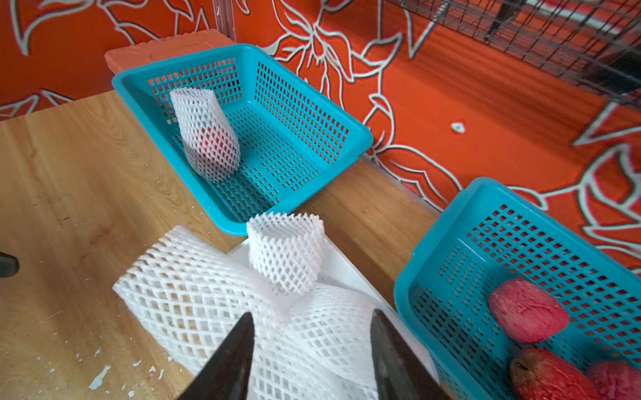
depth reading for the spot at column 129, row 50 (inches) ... 19
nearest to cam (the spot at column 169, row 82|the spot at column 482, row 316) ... spot at column 482, row 316
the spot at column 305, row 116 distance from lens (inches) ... 17
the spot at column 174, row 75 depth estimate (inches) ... 16
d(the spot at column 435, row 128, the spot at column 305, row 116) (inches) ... 9
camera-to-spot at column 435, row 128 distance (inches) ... 15
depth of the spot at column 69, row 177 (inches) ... 14
